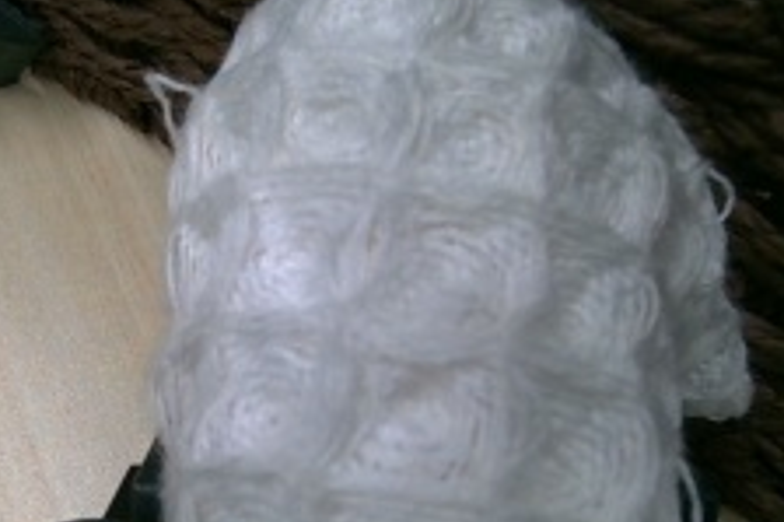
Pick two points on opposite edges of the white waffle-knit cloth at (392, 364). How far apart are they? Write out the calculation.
Actual span ≈ 6.6 cm
Endpoints: (160, 366), (748, 363)
Span in pixels = sqrt((748 - 160)^2 + (366 - 363)^2) = 588 px
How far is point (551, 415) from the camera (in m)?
0.064
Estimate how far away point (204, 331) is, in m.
0.071
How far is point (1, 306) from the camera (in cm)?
13.9
